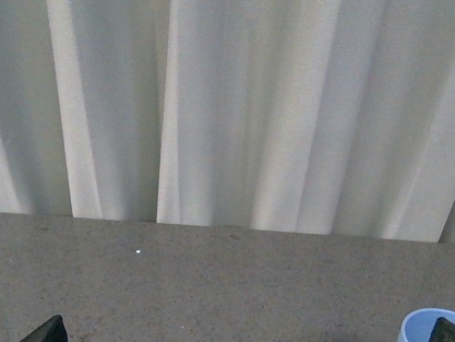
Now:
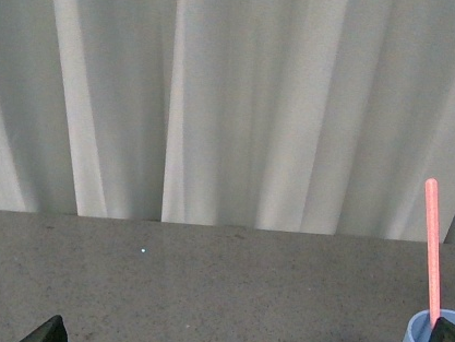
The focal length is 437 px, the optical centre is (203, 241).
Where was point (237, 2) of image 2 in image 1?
[230, 3]
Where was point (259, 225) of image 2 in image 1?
[254, 225]
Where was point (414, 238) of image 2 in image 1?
[408, 238]
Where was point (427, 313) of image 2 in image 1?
[421, 312]
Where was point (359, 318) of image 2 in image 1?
[354, 318]
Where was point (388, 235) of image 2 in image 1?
[383, 235]
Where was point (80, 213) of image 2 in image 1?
[75, 214]
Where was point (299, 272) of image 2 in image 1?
[294, 272]
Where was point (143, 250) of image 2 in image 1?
[138, 251]
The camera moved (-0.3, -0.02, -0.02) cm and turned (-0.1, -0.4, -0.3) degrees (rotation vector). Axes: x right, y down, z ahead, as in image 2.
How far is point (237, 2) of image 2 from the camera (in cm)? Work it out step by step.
Same point in image 1: (230, 3)
Lens distortion: small
Without the rotation = (230, 3) rotated by (0.1, 0.4, 0.3) degrees = (234, 2)
Shift in x = 234 − 237 = -3 px, too small to triangulate
Depth ≈ 51.3 cm
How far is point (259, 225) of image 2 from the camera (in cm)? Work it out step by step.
Same point in image 1: (254, 225)
Lens distortion: small
Without the rotation = (254, 225) rotated by (0.1, 0.4, 0.3) degrees = (257, 224)
Shift in x = 257 − 259 = -2 px, too small to triangulate
Depth ≈ 67.3 cm
